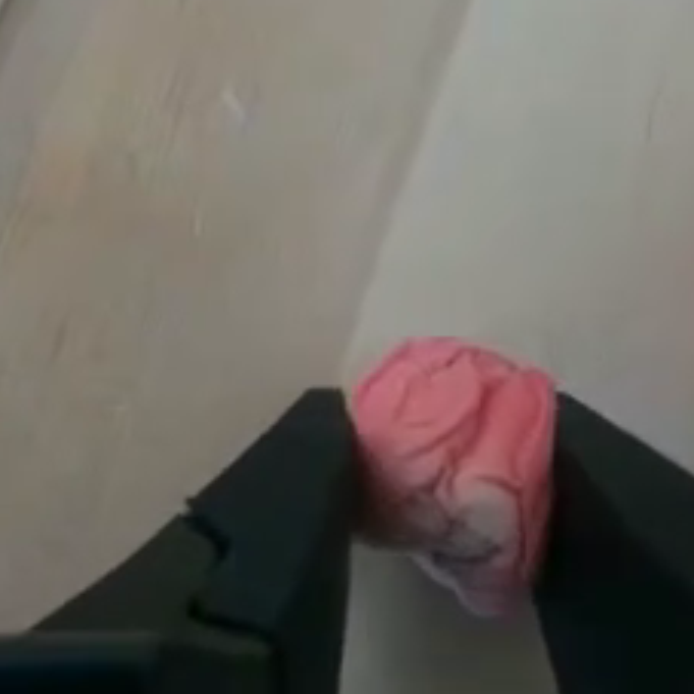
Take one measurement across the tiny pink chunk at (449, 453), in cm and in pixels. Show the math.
True span ≈ 2.3 cm
Opposite edges: (442, 583), (455, 342)
Span in pixels = √((455 - 442)² + (583 - 342)²) = 241 px
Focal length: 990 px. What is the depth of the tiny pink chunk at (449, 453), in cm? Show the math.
Distance = focal length · true span / span in pixels = 990 · 2.3 / 241 = 9.4 cm
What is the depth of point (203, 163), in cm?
11.8
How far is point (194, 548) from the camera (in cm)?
6.9
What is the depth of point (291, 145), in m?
0.118
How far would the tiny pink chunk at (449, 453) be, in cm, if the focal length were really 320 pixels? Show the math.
Distance = focal length · true span / span in pixels = 320 · 2.3 / 241 = 3.1 cm
